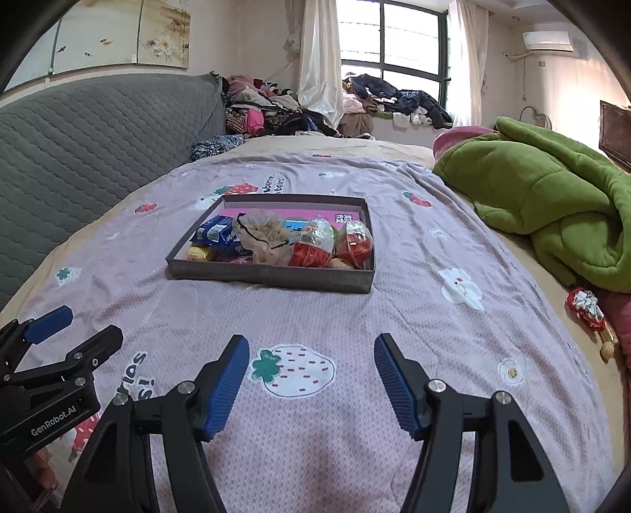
distance the spot at (493, 166) to the spot at (378, 113) (centimeters) = 227.7
the spot at (332, 139) to the spot at (170, 146) straight line (centimeters) = 91.8
the spot at (376, 110) minus the spot at (493, 166) depth (centimeters) = 168.2
